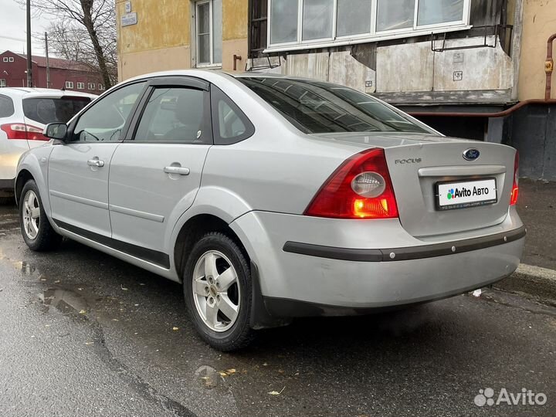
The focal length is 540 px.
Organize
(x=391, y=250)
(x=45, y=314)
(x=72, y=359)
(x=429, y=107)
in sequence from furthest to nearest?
(x=429, y=107) → (x=45, y=314) → (x=72, y=359) → (x=391, y=250)

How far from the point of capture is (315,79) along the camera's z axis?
13.3ft

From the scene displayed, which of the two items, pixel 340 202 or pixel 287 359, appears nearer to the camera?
pixel 340 202

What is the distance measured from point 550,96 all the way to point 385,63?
2656mm

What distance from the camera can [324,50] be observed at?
9930 millimetres

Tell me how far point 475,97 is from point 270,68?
4.53 metres

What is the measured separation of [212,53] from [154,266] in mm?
10283

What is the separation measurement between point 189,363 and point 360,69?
7.44 meters

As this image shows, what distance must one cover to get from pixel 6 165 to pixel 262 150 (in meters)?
5.66

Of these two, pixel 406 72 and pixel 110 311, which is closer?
pixel 110 311

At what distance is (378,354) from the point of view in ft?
10.3

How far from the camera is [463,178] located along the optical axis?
2787 mm

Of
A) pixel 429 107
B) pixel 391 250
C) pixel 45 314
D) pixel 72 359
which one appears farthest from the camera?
pixel 429 107

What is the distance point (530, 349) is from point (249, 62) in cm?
930

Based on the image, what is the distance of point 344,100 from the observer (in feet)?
11.9

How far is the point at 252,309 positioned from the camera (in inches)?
110

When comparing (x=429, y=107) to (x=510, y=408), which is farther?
(x=429, y=107)

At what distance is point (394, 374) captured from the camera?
9.46 feet

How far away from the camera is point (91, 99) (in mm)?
8133

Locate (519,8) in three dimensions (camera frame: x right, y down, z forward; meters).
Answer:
(3.35, -2.77, 7.43)

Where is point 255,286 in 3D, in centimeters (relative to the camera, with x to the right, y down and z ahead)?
(-12, 41, 277)

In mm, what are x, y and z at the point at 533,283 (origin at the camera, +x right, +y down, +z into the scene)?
(1972, 580, 4129)

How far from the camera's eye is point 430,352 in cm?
317
